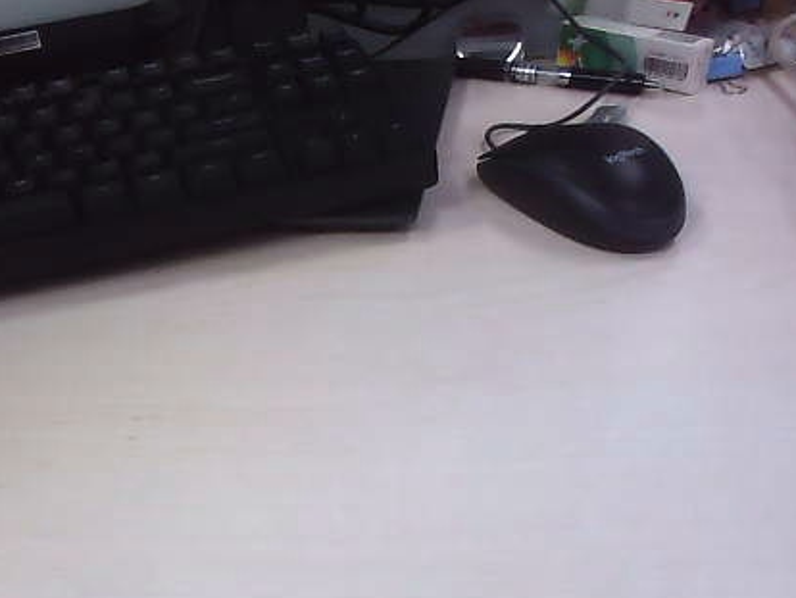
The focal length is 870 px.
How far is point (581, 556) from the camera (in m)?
0.26
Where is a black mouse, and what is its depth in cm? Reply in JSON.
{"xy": [587, 187], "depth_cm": 38.0}
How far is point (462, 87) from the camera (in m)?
0.56
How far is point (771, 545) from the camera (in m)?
0.26
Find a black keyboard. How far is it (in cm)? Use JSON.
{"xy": [50, 156], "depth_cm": 41.1}
